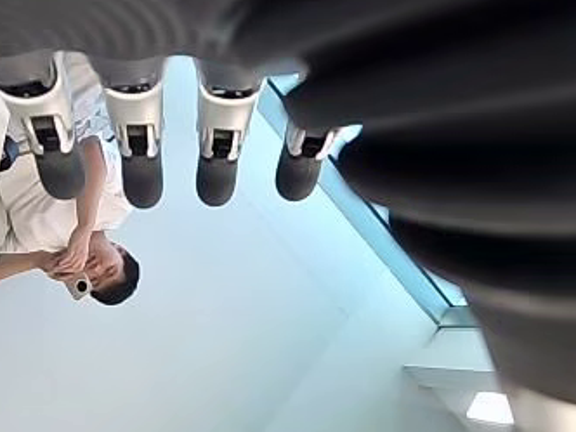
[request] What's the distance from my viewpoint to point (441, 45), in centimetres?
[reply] 6.6 centimetres.
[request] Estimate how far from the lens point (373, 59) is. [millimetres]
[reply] 70 millimetres.
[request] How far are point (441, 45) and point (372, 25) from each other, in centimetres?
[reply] 0.9 centimetres.
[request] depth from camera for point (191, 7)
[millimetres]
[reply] 74 millimetres.
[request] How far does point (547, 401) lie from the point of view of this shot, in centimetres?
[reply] 8.8 centimetres.
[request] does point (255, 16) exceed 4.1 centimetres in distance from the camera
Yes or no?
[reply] Yes.
